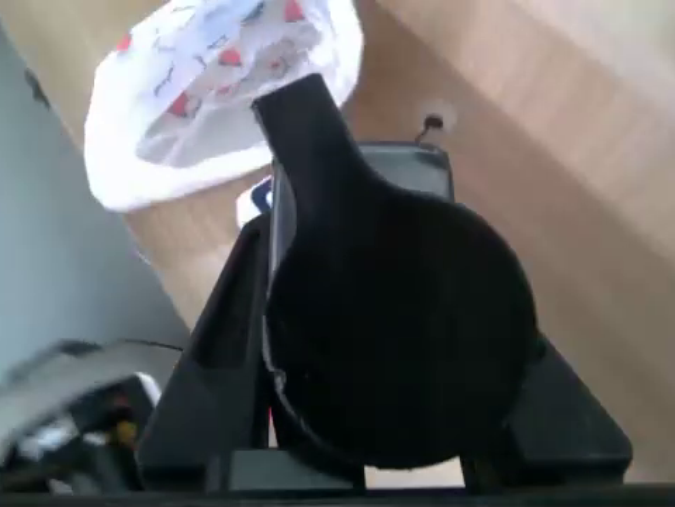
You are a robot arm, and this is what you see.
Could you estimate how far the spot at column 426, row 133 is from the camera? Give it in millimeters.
594 mm
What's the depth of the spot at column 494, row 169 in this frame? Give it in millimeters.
581 mm
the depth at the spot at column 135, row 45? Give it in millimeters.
446 mm
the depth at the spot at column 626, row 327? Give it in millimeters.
507 mm
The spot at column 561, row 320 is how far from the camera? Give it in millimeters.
501 mm
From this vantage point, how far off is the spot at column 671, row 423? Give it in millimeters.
469 mm
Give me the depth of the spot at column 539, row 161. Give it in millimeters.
564 mm
